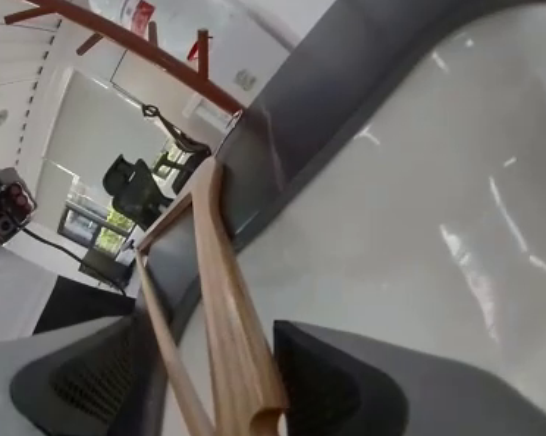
How far away does pixel (385,87) sit from the point where this was shot?
A) 0.7 ft B) 0.3 ft C) 0.2 ft
B) 0.3 ft
Where along the depth axis is pixel (132,269), counting from the camera?
A) 12.9 ft B) 7.8 ft
A) 12.9 ft
Depth-wise, pixel (30,63) or pixel (74,220): which comes first?
A) pixel (74,220) B) pixel (30,63)
B) pixel (30,63)
Looking at this photo, what's the depth of pixel (212,100)?
A) 2.6 ft B) 5.7 ft C) 0.6 ft D) 1.2 ft
D) 1.2 ft
